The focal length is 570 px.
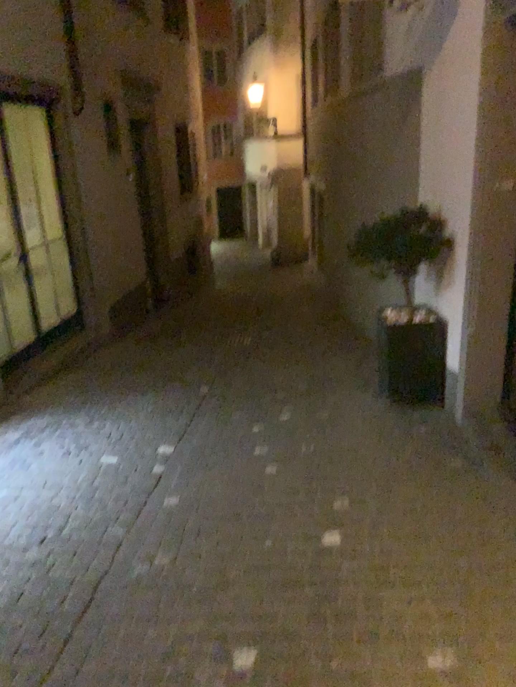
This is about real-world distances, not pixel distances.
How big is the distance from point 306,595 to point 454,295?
7.10 feet

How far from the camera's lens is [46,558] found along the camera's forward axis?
8.98 ft

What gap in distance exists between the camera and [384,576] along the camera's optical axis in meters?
2.48

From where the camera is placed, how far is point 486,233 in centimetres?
342

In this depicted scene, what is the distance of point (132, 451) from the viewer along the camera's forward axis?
12.8 feet

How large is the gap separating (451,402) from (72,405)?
9.51ft

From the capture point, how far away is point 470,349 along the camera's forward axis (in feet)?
11.9

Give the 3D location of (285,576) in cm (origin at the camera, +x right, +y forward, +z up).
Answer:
(12, 250, -106)

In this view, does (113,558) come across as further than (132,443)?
No

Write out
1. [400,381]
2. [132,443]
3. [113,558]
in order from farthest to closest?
[400,381], [132,443], [113,558]

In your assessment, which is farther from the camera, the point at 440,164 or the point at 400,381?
the point at 400,381

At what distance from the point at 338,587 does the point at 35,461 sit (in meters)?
2.20

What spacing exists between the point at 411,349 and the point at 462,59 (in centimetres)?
198

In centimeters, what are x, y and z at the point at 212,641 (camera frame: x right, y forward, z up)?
(-17, 216, -115)

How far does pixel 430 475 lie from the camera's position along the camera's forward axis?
134 inches

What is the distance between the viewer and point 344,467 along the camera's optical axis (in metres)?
3.66

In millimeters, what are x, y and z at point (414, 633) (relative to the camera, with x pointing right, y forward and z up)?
(584, 2125, -1107)

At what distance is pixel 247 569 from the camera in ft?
8.46

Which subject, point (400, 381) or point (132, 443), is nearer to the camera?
point (132, 443)

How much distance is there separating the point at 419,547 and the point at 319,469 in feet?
3.34

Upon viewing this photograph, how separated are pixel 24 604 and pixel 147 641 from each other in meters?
0.61

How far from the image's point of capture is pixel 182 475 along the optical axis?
3.66 meters

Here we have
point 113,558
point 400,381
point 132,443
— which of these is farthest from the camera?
point 400,381
